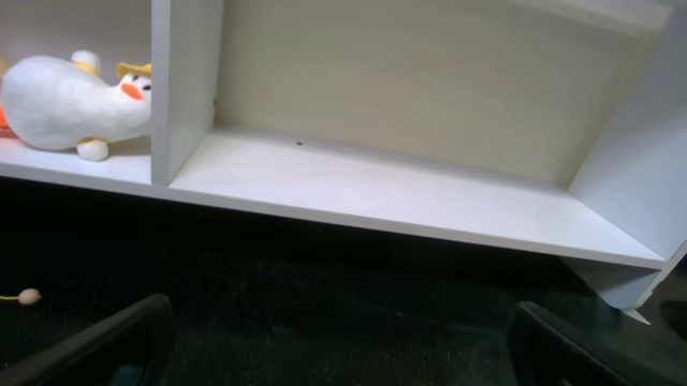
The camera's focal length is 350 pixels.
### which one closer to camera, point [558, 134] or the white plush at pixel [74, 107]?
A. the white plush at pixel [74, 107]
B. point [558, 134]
A. the white plush at pixel [74, 107]

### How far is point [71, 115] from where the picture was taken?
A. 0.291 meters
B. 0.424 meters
A. 0.291 meters

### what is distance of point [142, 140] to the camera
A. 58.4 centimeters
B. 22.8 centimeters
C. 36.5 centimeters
C. 36.5 centimeters

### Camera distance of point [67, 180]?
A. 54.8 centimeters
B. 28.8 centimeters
B. 28.8 centimeters

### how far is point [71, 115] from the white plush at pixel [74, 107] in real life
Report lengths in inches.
0.3 inches

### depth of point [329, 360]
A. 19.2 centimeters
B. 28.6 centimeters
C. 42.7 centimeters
B. 28.6 centimeters

